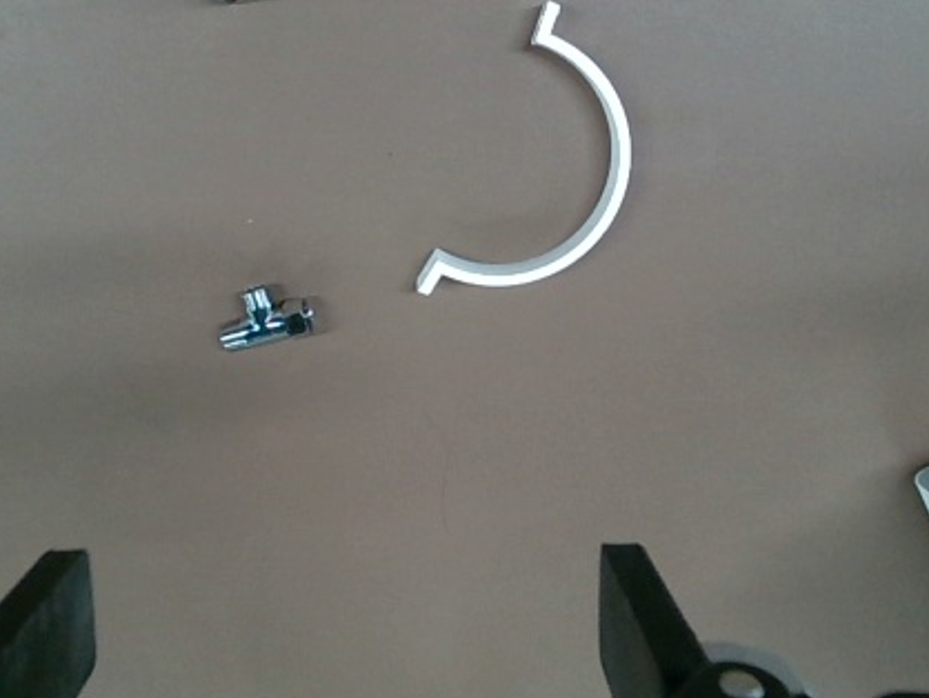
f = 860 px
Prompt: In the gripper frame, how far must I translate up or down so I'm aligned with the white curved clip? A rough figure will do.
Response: Offset is 2 centimeters up.

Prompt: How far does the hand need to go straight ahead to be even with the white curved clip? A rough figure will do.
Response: About 38 centimeters.

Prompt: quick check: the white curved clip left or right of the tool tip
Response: That's right.

